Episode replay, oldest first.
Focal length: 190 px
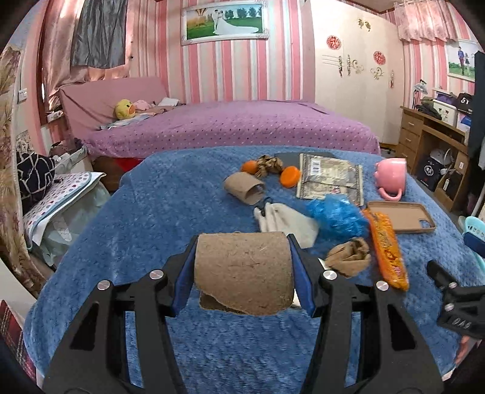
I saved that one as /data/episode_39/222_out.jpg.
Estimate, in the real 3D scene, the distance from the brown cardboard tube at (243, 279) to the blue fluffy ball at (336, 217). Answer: Roughly 6.3 inches.
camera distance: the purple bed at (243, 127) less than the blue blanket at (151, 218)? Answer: No.
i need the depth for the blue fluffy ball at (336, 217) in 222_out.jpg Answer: Roughly 7.9 inches.
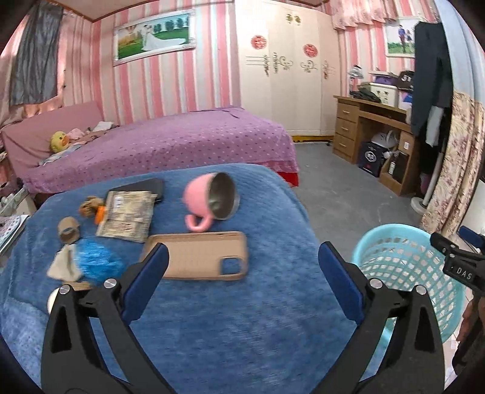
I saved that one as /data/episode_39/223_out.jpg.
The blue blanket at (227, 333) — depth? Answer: Roughly 5.8 inches.
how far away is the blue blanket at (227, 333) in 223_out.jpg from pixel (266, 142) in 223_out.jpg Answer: Roughly 38.2 inches.
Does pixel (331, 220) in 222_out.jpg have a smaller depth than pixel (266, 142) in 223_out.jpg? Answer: Yes.
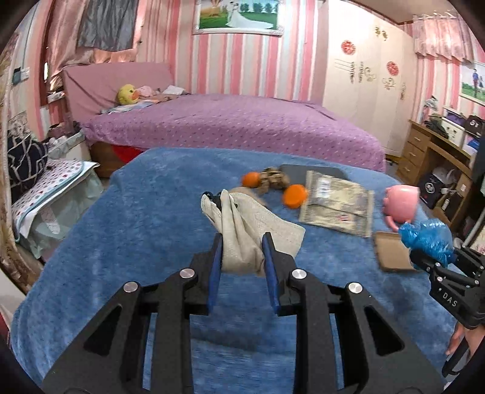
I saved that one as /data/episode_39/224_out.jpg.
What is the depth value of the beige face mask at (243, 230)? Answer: Roughly 4.8 inches.
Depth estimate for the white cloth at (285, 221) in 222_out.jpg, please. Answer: Roughly 9.2 inches.
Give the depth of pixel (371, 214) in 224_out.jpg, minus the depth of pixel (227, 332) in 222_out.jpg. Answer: 5.1 inches.
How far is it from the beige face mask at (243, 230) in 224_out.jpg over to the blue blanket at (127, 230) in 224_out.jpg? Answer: Roughly 7.6 inches.
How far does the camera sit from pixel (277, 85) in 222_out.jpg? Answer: Roughly 98.3 inches.
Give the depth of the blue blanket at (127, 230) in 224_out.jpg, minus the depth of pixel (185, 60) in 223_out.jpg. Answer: -77.7 inches.
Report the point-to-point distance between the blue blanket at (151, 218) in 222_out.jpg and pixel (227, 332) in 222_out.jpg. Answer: Roughly 7.9 inches.
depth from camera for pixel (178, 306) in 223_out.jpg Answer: Roughly 6.9 inches.
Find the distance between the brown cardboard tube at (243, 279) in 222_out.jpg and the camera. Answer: Roughly 3.5 inches.
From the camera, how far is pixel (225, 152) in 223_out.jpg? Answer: Roughly 39.1 inches.
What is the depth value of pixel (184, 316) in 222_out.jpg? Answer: Roughly 5.5 inches.
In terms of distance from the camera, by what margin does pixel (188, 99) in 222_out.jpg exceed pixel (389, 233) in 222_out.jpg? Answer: Roughly 96.9 inches.
